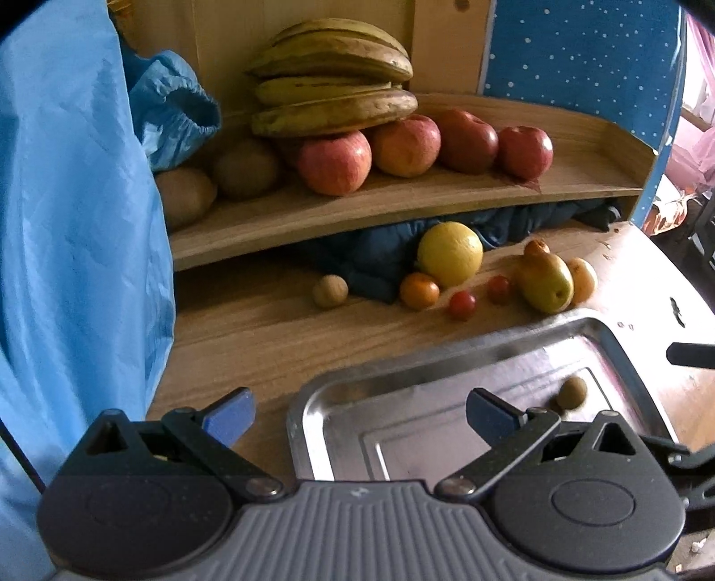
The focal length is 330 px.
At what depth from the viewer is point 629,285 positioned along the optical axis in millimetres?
310

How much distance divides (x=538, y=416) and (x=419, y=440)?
0.443 ft

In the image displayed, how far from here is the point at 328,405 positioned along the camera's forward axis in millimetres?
216

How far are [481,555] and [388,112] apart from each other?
265 mm

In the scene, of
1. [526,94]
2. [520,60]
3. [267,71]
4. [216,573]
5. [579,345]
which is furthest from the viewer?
[526,94]

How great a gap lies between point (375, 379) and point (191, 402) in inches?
5.45

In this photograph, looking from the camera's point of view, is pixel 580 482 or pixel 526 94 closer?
pixel 580 482

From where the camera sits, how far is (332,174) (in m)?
0.236

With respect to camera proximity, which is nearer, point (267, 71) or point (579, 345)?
point (267, 71)

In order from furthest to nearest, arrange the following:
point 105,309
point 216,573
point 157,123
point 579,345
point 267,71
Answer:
point 579,345, point 267,71, point 157,123, point 105,309, point 216,573

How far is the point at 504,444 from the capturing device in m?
0.071

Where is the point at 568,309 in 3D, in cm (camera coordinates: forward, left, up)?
(28.2, -20.7, 0.0)

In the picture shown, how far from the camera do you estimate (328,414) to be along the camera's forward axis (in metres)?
0.215

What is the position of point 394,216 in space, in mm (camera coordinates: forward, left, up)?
(265, -28, 77)

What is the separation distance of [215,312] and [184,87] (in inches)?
7.49

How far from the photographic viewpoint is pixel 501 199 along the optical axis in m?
0.289

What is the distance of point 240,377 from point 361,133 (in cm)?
21.5

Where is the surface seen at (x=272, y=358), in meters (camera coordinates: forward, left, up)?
(0.246, 0.067, -0.038)

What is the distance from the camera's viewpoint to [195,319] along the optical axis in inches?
10.49

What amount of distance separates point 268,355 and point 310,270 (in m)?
0.096

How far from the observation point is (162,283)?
212 mm

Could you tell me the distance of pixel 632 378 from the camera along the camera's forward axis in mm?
224

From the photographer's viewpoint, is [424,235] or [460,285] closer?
[424,235]
